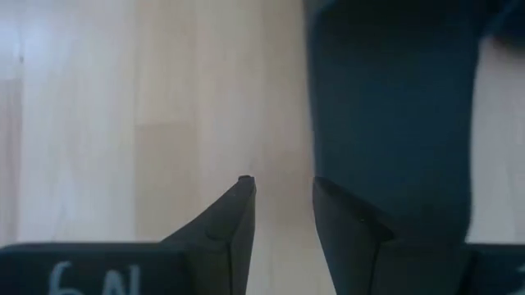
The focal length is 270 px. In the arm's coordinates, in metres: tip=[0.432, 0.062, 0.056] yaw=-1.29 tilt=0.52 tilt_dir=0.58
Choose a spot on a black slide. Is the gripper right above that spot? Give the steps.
Black slide: pixel (394, 107)
Where the gripper would land: (295, 189)
Offset right in the picture ≈ 0.061 m
Offset up in the picture ≈ 0.050 m
Picture right, in the arm's axes = (cos(yaw), sin(yaw)) = (cos(-1.29), sin(-1.29)) = (0.277, -0.961)
Picture up, in the arm's axes = (-sin(yaw), cos(yaw)) = (0.961, 0.277)
Move = offset right × picture right + offset up × picture up = 0.061 × (0.277, -0.961) + 0.050 × (0.961, 0.277) = (0.065, -0.045) m
Target = tip + move = (0.432, 0.062) + (0.065, -0.045) = (0.497, 0.017) m
Length of the move = √(0.065² + (-0.045)²) = 0.079 m
Lined up (within 0.02 m)? 0.079 ≥ 0.02, so no
